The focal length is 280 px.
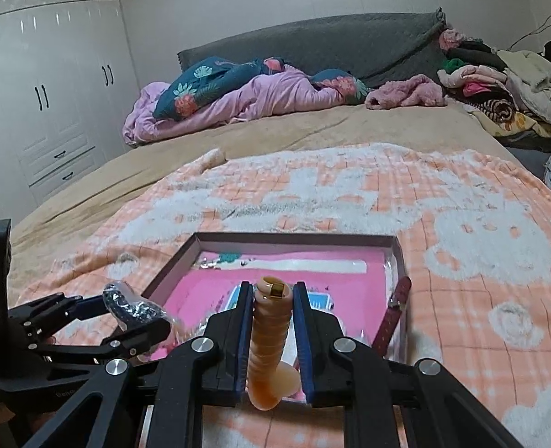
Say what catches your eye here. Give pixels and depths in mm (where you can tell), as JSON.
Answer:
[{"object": "box", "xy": [399, 251], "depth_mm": 314}, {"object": "peach coiled hair tie", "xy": [271, 347]}, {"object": "dark red strap", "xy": [394, 315], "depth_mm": 211}]

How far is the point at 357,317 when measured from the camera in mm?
288

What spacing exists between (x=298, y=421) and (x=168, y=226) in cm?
45.4

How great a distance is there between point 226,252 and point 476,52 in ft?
5.974

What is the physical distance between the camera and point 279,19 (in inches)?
70.49

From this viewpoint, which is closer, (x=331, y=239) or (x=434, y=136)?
(x=331, y=239)

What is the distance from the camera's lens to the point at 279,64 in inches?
65.54

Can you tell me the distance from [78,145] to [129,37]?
132.7 centimetres

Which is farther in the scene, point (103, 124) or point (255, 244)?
point (103, 124)

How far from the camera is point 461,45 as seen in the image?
122.8 cm

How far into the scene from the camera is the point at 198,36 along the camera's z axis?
2.045 meters

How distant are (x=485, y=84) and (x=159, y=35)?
273.4 cm

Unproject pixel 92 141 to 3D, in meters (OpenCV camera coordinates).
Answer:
(-1.675, -0.748, 2.089)

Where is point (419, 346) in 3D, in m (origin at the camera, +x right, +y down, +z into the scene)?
(0.143, 0.121, 0.233)

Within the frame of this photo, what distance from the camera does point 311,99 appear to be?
1.374m

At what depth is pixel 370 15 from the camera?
60.35 inches

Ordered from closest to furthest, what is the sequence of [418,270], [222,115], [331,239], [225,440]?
[225,440] → [418,270] → [331,239] → [222,115]

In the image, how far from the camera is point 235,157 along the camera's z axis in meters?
0.916
